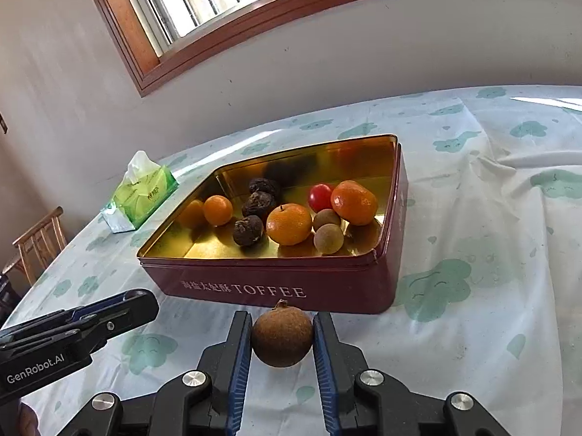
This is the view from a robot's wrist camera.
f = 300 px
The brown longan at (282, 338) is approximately 2.3 cm in width.
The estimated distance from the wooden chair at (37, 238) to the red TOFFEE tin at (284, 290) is 147.0 cm.
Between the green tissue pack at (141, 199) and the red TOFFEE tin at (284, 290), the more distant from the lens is the green tissue pack.
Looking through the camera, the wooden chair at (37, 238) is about 109.8 cm away.
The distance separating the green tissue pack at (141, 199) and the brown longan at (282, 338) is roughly 46.3 cm.
